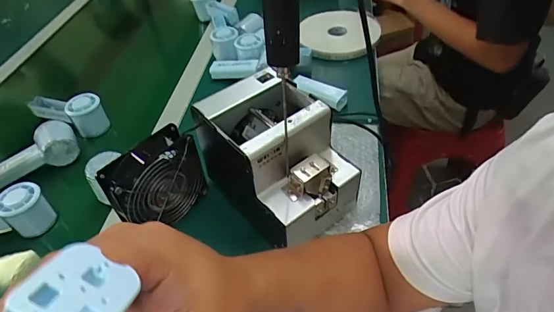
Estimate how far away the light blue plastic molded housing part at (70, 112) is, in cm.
70.9
